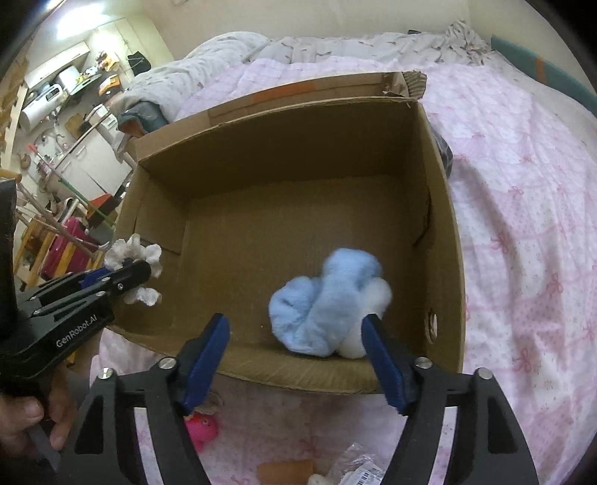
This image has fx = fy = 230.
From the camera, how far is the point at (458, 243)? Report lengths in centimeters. 9.5 cm.
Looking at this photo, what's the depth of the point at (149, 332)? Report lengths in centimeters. 19.3 cm.
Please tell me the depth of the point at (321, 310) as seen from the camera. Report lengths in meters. 0.150 m.
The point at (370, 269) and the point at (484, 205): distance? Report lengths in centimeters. 18.8 cm.
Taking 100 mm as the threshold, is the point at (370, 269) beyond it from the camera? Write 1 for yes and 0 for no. 1
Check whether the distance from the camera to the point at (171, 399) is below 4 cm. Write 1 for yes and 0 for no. 0
